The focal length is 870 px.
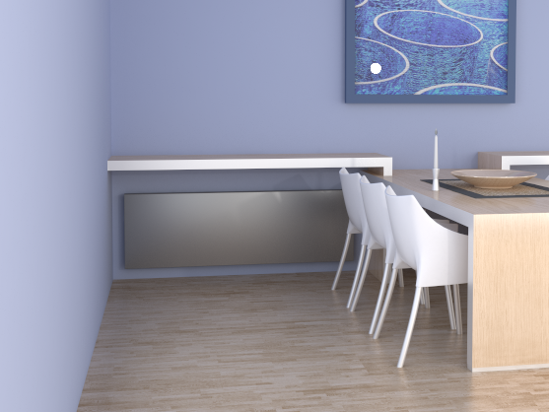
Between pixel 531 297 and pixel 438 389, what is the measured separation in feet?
2.08

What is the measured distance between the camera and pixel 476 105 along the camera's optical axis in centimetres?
623

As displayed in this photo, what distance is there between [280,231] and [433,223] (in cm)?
217

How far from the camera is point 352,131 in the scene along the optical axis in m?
6.14

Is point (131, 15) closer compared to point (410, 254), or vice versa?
point (410, 254)

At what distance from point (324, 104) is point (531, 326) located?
2.60 m

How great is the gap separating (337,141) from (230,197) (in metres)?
0.85

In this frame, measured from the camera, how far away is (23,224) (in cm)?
226

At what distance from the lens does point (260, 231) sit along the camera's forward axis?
607cm

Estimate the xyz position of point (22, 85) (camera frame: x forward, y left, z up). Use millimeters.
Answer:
(2232, 632, 305)

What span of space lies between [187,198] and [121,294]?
79 cm

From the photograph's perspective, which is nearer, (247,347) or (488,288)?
(488,288)

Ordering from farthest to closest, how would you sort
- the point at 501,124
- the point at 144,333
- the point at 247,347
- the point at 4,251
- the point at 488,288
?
the point at 501,124, the point at 144,333, the point at 247,347, the point at 488,288, the point at 4,251

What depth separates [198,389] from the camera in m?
3.81

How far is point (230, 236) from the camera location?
238 inches

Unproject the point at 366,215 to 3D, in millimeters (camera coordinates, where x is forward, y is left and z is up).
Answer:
(4832, -508, -52)

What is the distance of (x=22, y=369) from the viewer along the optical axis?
2.25 m

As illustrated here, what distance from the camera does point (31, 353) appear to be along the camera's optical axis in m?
2.40

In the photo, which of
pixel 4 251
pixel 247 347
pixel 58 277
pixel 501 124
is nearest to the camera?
pixel 4 251

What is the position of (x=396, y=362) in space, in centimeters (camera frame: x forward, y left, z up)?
(414, -58, -73)

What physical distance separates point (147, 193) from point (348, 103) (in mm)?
1504

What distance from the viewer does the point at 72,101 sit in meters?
3.44

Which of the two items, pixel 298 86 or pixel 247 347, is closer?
pixel 247 347
